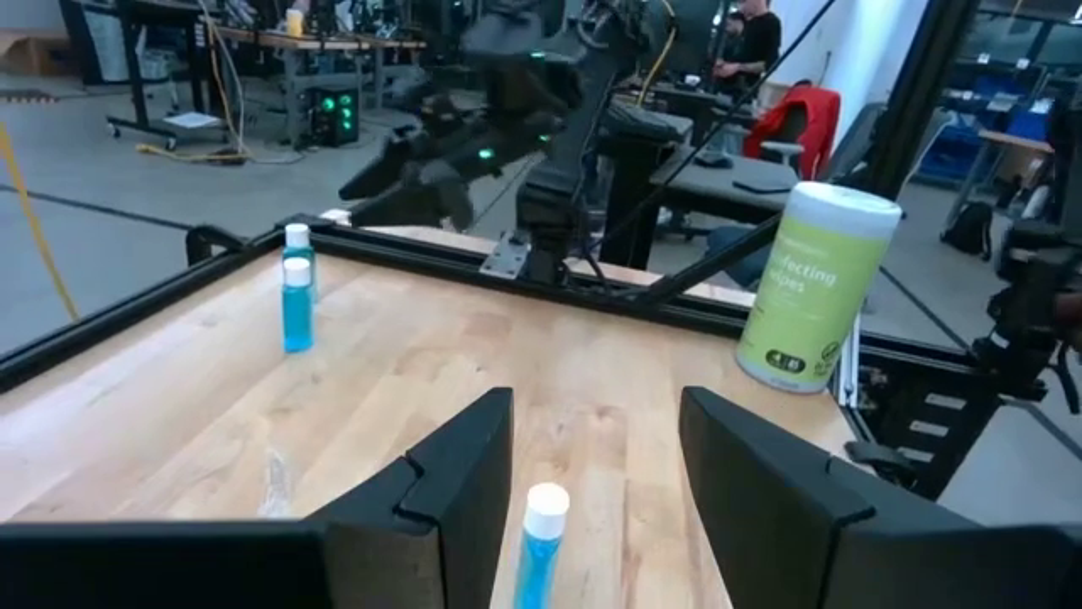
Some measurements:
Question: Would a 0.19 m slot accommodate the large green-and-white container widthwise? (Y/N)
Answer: Y

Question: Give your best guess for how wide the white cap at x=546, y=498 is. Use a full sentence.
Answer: The span of the white cap at x=546, y=498 from edge to edge is 0.022 m.

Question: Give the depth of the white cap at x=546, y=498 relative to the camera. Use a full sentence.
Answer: The depth at the white cap at x=546, y=498 is 0.297 m.

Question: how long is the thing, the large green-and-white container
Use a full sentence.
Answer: Taking its longest dimension, the large green-and-white container measures about 0.223 m.

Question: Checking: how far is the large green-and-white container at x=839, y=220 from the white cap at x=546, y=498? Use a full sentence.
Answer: Going straight from the large green-and-white container at x=839, y=220 to the white cap at x=546, y=498 covers 0.416 m.

